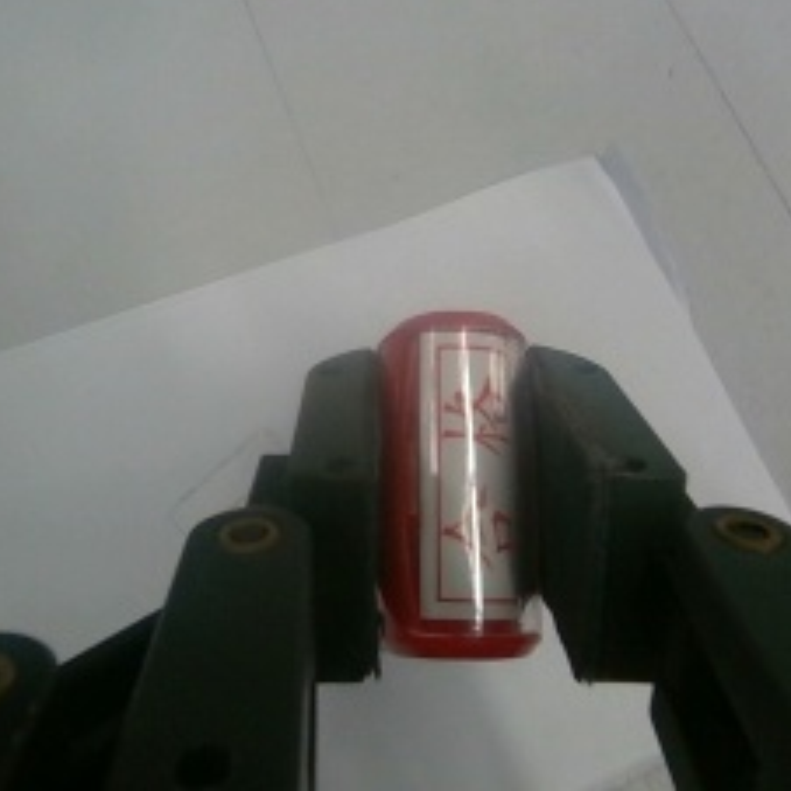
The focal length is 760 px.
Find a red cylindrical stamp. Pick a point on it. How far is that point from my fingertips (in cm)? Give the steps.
Where the fingertips would meet: at (443, 428), depth ≈ 11.2 cm
Red cylindrical stamp: at (453, 579), depth ≈ 9.0 cm
Ahead = object depth − fingertip depth = 9.0 − 11.2 = -2.2 cm
Right of the fingertips ≈ -0.1 cm
Down from the fingertips ≈ 1.6 cm
Distance = √(ahead² + right² + down²) = √((-2.2)² + (-0.1)² + 1.6²) = 2.7 cm
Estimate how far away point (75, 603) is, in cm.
13.0
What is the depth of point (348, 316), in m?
0.147
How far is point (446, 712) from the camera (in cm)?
12.7
